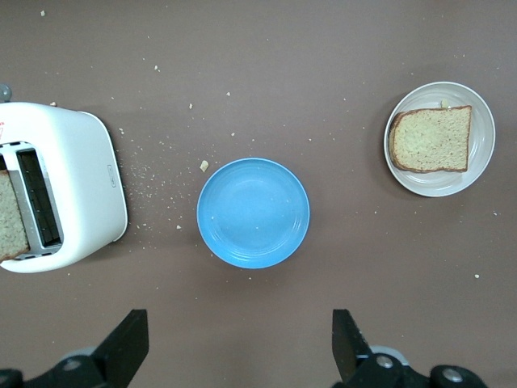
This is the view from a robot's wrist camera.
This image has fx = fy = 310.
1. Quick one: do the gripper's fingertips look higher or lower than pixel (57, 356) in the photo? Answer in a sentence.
The gripper's fingertips are higher in the photo.
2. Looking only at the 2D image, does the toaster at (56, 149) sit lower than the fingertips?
No.
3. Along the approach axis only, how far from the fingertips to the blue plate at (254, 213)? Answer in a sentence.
To be level with the blue plate, the gripper must still advance 406 millimetres.
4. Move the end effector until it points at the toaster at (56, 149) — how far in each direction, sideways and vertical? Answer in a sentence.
To aim the arm at the toaster, jog it 250 millimetres left and 102 millimetres up.
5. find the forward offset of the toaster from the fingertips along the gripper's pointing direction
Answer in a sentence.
The fingertips would come level with the toaster after a forward move of 240 millimetres.
